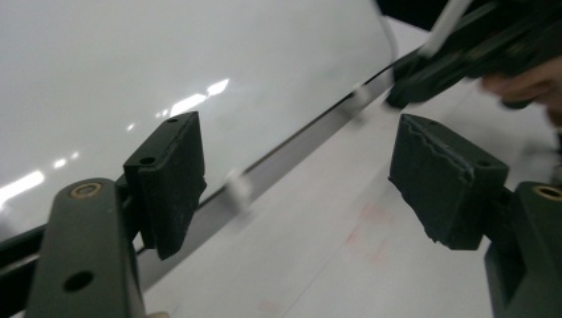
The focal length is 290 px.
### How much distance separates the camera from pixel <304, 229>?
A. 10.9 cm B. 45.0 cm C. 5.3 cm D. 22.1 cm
D.

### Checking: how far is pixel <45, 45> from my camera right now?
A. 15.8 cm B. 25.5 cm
A.

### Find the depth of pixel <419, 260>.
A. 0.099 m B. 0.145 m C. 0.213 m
C.

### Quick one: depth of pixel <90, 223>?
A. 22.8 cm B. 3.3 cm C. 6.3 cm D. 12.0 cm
C.

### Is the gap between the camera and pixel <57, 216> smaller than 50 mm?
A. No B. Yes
A.

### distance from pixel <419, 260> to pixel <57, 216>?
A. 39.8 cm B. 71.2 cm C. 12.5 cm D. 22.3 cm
D.

